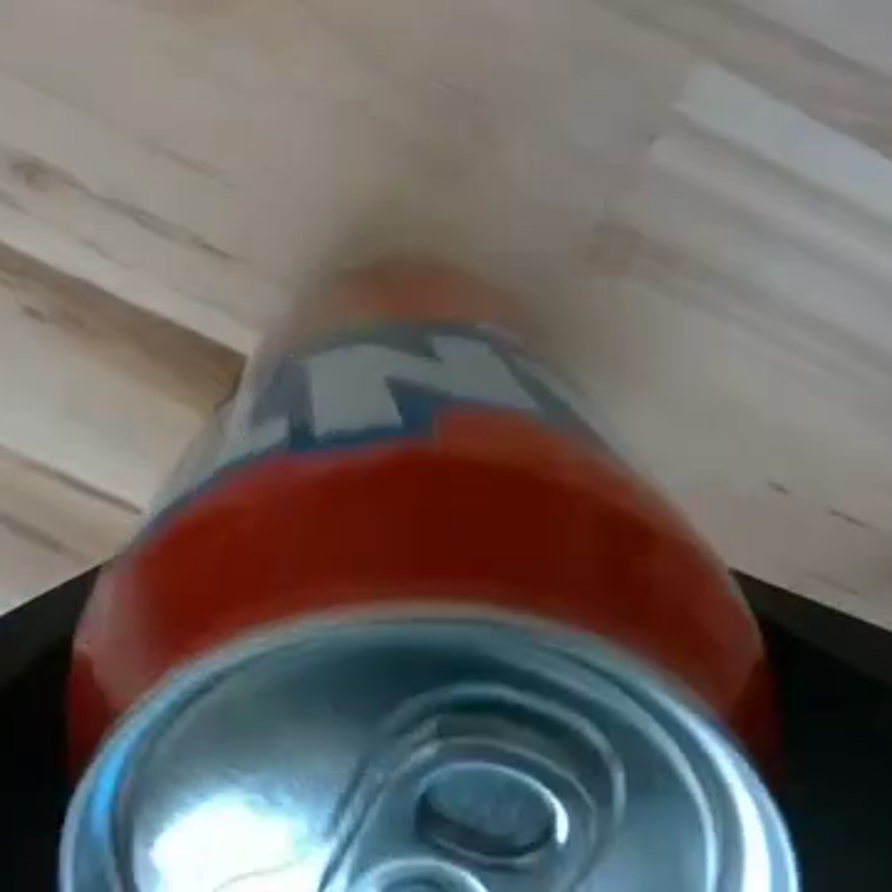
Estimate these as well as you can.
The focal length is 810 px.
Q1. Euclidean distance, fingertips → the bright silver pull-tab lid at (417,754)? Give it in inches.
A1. 1.7

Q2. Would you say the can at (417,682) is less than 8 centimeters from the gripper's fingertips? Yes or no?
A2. yes

